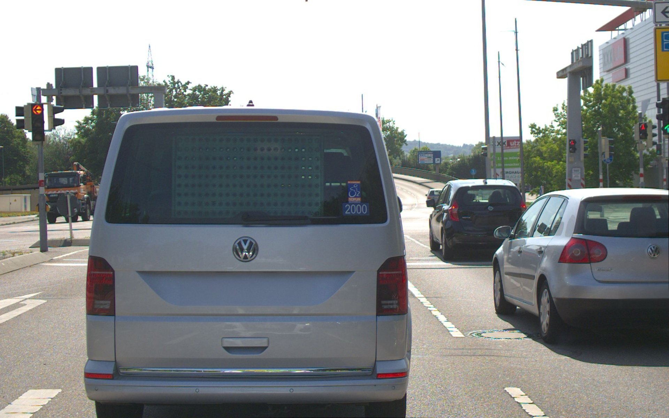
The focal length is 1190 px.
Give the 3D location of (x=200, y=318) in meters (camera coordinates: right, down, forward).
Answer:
(-0.69, 0.59, 6.24)

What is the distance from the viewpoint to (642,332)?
10507 millimetres

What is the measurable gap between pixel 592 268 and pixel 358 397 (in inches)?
187

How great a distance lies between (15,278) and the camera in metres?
18.7

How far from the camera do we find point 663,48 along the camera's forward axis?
2545cm

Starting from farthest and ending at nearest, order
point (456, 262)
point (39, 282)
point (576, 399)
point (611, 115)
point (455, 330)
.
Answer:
point (611, 115) > point (456, 262) > point (39, 282) > point (455, 330) > point (576, 399)

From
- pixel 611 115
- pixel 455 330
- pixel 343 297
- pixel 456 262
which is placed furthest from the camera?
pixel 611 115

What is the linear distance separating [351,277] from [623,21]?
69.5 ft

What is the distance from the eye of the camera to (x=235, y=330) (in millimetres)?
6210

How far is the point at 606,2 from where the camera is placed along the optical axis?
25988 mm

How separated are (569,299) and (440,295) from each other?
5602mm

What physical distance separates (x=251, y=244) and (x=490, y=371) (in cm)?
400

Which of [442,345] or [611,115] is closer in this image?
[442,345]

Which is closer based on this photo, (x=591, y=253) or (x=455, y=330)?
(x=591, y=253)

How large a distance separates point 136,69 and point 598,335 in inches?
1704

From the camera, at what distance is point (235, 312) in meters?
6.24

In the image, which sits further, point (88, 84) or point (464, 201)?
point (88, 84)

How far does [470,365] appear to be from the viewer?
995cm

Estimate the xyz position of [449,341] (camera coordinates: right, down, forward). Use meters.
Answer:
(1.13, 1.30, 11.49)

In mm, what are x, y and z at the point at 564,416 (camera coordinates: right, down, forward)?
(1521, 1375, 7801)

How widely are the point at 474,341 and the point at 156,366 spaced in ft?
18.8

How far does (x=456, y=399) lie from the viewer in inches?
330

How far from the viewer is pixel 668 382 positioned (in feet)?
29.9
